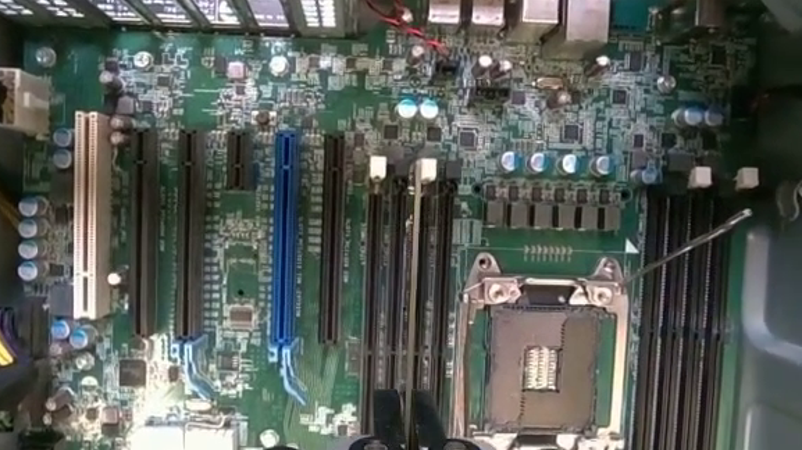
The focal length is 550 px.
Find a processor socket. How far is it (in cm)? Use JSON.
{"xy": [546, 350], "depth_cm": 24.3}
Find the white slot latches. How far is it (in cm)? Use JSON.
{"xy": [378, 167], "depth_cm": 22.0}
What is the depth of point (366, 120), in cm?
23.8
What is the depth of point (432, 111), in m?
0.230
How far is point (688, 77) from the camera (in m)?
0.240
